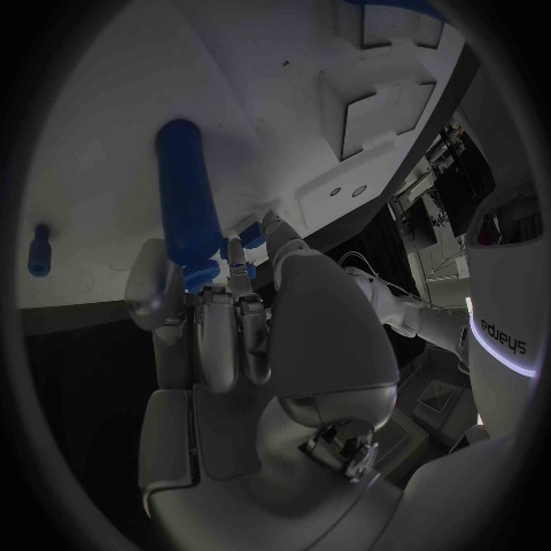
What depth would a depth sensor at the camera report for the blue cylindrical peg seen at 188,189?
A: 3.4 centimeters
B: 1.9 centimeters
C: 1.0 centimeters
A
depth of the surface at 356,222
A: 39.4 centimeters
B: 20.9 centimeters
A
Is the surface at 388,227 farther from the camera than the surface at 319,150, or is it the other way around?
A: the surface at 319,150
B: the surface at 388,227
B
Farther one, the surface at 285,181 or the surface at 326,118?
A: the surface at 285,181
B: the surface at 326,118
A
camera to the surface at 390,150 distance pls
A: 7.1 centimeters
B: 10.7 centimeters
B
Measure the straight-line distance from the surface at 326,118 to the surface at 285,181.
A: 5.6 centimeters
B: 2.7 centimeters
A
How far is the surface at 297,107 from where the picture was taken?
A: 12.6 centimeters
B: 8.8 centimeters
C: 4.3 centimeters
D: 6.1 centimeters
D
